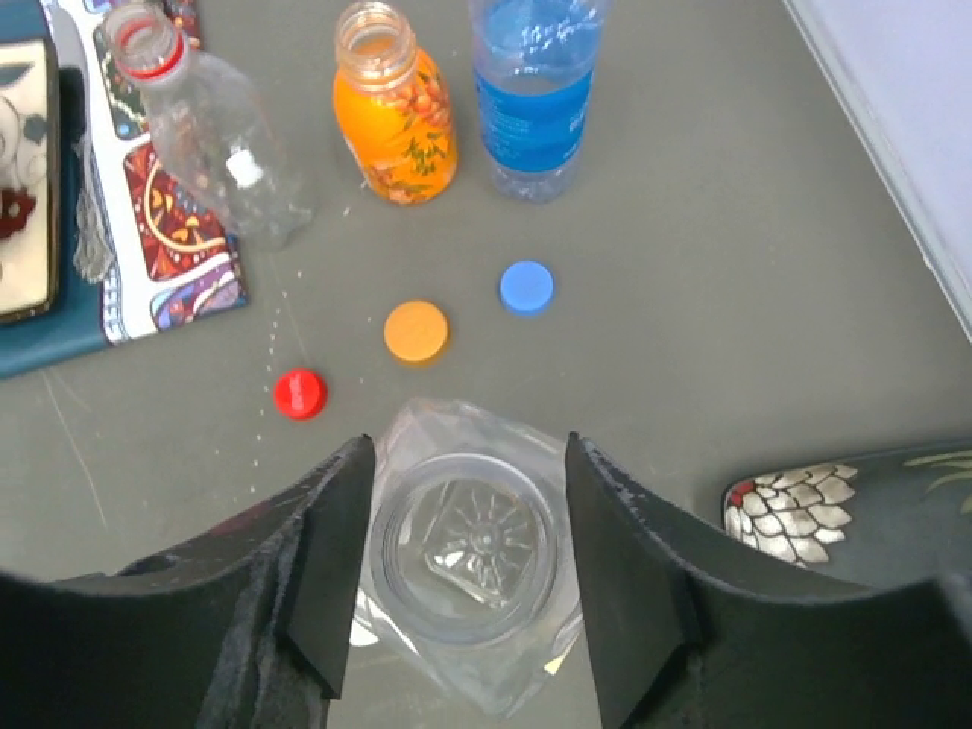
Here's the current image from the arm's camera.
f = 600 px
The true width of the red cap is 31 mm.
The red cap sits 349 mm from the camera.
